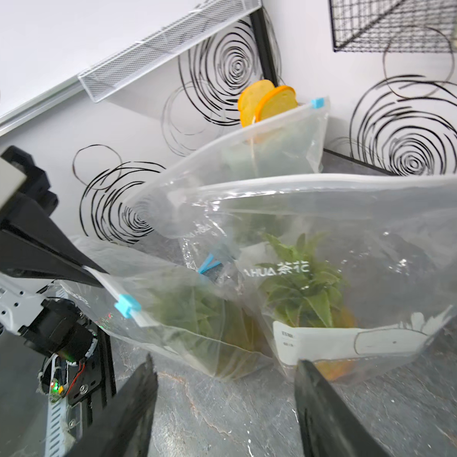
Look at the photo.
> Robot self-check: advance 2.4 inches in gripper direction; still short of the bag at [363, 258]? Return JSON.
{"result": true}
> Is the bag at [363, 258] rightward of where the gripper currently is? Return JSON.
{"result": true}
